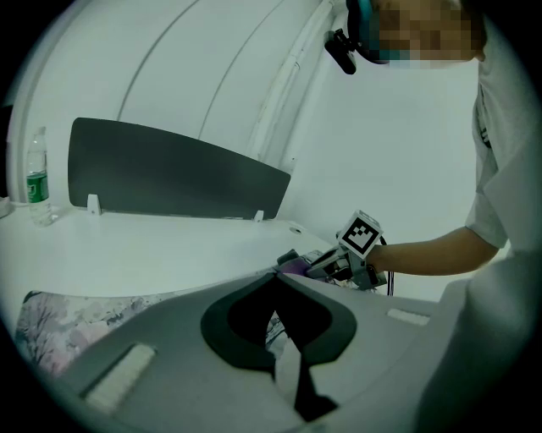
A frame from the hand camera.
Q: Which is nearer to us in this shot, the surface at [379, 133] or the cloth at pixel [291, 265]?
A: The cloth at pixel [291, 265].
Q: In this picture, how far from the camera is the surface at [237, 272]? (Unit: inches) A rough figure will do. Don't use digits.
A: Ten inches.
Q: Tell me how far into the scene the surface at [180, 122] sits, measured from the camera. (Unit: inches) A rough figure will do. Don't use digits.
A: Thirteen inches.
Q: If I'm looking through this camera, how far away is the surface at [325, 157]? (Unit: inches) A rough figure will do. Don't use digits.
A: Twenty-six inches.
Q: Is the surface at [218, 123] more remote from the camera than the surface at [376, 154]? Reply YES or NO.
A: NO.
Q: How far does the camera sit from the surface at [214, 283]? (Unit: inches) A rough figure will do. Don't use digits.
A: Eight inches.
